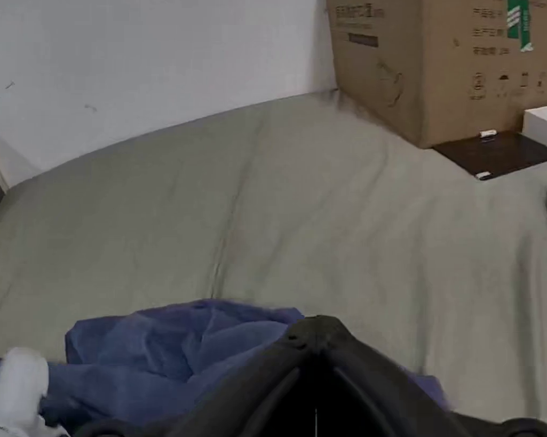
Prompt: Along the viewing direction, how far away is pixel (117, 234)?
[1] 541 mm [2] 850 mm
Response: 1

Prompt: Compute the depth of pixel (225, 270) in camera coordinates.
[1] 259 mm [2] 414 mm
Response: 2

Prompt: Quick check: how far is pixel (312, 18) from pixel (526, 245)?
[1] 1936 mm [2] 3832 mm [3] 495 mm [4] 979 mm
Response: 4

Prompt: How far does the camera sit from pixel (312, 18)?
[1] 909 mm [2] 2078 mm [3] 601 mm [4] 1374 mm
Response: 1

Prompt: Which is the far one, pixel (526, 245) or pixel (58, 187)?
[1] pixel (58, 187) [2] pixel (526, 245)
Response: 1

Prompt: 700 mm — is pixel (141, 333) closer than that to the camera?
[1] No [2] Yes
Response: 2

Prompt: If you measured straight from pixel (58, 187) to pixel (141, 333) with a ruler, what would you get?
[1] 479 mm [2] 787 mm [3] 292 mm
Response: 2

